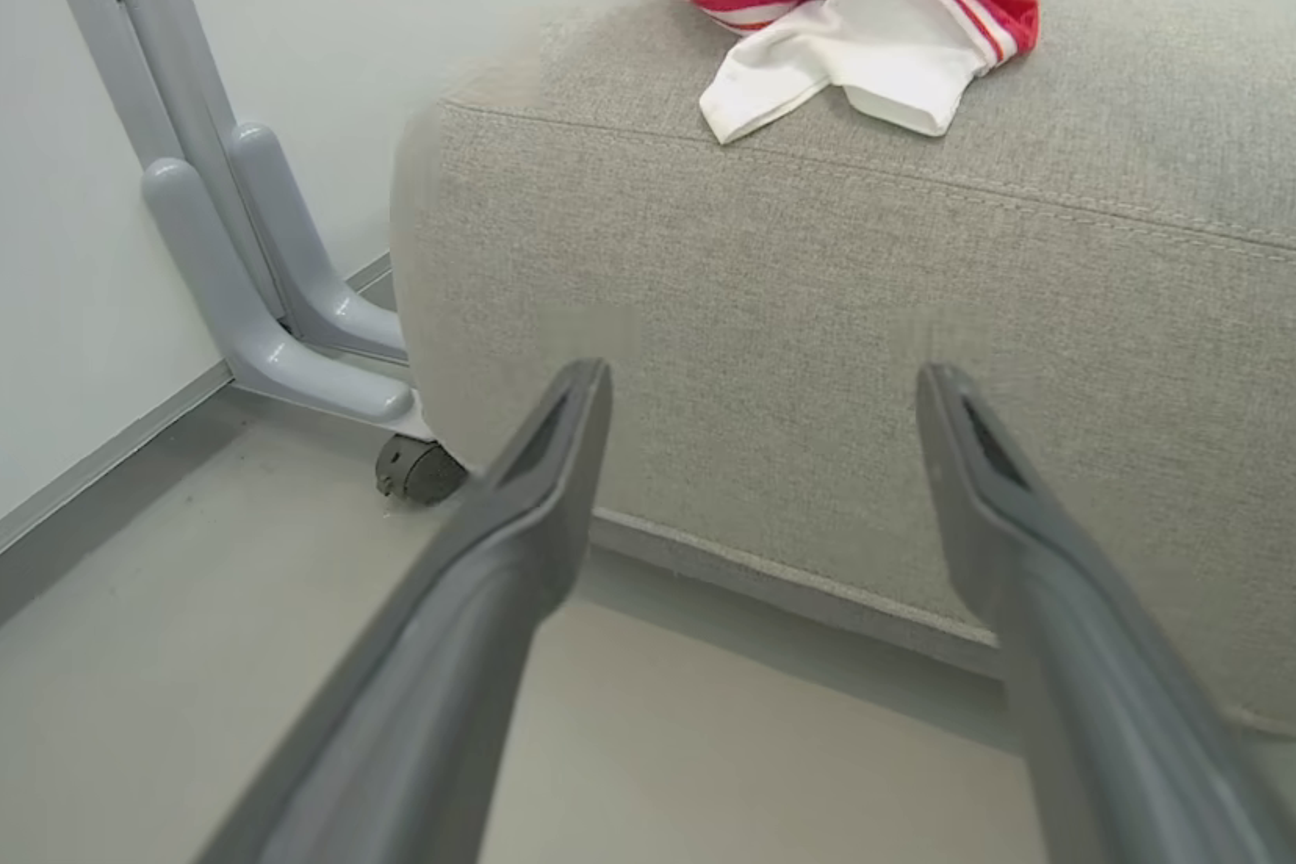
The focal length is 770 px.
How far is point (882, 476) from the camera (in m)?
0.32
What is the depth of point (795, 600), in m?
0.40
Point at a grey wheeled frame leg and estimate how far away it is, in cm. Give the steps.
Location: (334, 320)
Endpoints: (227, 147), (366, 355)
Apparent size = √((366 - 227)² + (355 - 147)²) = 250 px
Physical size ≈ 17.5 cm
Depth = focal length · physical size / apparent size = 770 · 17.5 / 250 = 53.9 cm
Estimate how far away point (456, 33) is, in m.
0.71
